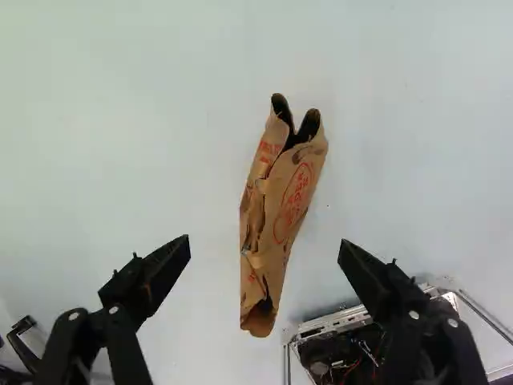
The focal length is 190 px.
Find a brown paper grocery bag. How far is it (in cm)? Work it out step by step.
Location: (289, 158)
Endpoints: (240, 319), (297, 131)
Size in pixels = √((297 − 240)² + (319 − 131)²) = 196 px
True size ≈ 30.5 cm
Depth = focal length × true size / size in pixels = 190 × 30.5 / 196 = 29.6 cm
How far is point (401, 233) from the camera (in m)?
0.590
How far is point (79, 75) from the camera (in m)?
0.577
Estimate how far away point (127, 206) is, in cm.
67.3
